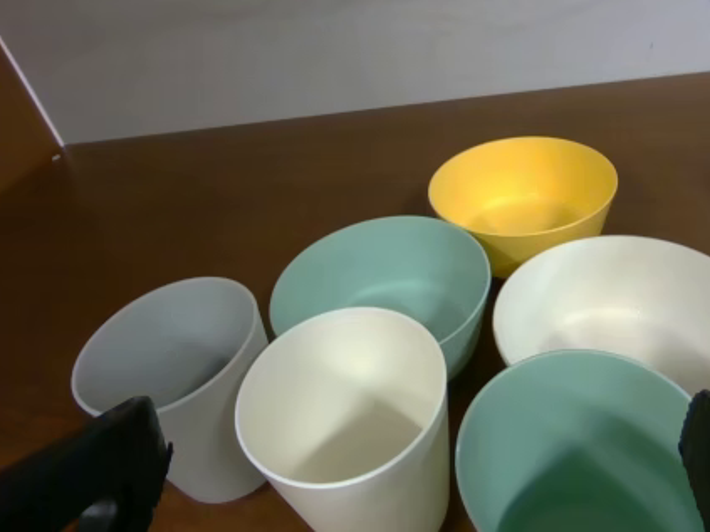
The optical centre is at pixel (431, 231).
[request] From the gripper's fingertips, what is the position of the teal cup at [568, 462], in centimeters? Axes: x right, y down, z forward.
[reply] (5.5, 5.7, 11.7)
